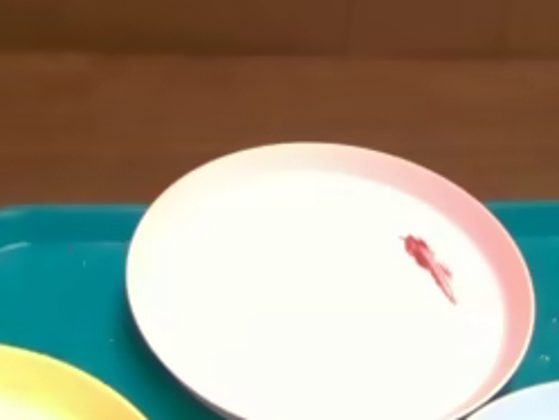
white plate pixel = (297,299)
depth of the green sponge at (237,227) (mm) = Not visible.
